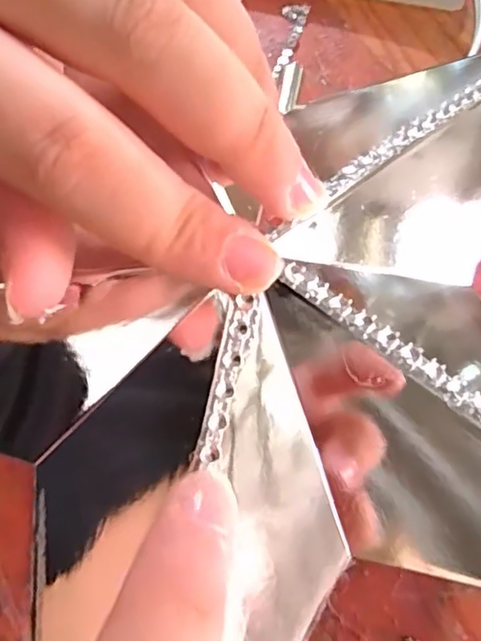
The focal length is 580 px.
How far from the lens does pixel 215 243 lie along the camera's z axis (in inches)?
4.05

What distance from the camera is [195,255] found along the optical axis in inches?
4.00

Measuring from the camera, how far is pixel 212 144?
3.83 inches

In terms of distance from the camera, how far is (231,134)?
96 mm

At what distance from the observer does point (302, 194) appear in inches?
4.47

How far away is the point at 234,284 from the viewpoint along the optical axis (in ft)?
0.355

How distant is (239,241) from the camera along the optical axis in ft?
0.347

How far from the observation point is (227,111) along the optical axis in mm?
94

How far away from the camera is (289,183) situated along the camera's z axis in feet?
0.356
